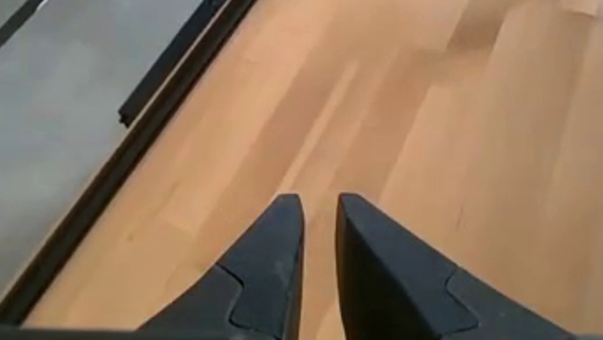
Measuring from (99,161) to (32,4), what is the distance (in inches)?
30.71

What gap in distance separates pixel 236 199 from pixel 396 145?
0.172 meters

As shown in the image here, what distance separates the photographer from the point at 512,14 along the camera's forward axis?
2.220 feet

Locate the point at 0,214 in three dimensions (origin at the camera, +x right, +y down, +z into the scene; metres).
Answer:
(-0.822, 0.121, 1.510)

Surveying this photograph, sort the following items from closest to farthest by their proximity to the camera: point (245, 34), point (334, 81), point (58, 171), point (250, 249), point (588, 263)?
point (250, 249), point (588, 263), point (334, 81), point (245, 34), point (58, 171)

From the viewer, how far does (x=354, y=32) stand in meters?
0.675

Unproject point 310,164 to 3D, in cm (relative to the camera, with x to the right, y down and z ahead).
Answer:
(0.8, -0.6, 58.4)

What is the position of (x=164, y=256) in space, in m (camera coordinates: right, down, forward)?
(-0.130, 0.081, 0.539)

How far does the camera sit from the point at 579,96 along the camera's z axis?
613mm

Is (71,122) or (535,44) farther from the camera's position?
(71,122)

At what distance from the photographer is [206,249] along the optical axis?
1.777 feet

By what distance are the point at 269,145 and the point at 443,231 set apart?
0.192 metres

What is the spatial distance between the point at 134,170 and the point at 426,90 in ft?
1.065

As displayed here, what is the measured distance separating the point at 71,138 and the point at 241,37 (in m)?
1.130

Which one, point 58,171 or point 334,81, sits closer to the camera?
point 334,81

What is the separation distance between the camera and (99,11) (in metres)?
1.909

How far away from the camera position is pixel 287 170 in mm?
582

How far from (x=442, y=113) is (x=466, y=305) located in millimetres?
563

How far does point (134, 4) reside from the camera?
191.7cm

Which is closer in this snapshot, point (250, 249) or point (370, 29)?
point (250, 249)

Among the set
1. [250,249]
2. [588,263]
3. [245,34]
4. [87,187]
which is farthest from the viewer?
[245,34]

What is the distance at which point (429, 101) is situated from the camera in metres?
0.618

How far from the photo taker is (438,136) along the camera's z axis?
595 mm
